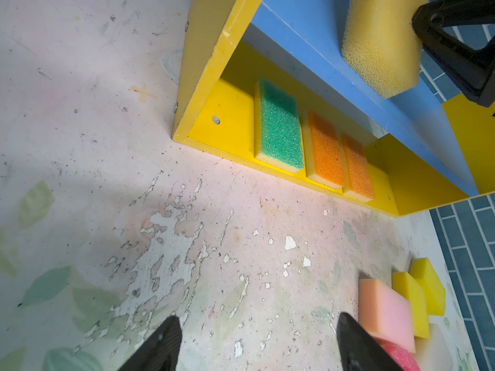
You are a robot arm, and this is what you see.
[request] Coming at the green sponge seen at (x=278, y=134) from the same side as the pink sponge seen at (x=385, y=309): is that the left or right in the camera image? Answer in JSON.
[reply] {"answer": "right"}
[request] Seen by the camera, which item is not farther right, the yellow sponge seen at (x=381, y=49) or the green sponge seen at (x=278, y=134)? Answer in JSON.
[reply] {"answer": "the green sponge"}
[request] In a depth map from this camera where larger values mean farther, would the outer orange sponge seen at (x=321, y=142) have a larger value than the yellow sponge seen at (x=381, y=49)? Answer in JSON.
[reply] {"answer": "yes"}
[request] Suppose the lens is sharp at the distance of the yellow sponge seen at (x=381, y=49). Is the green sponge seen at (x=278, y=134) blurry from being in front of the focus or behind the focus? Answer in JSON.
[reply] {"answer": "behind the focus"}
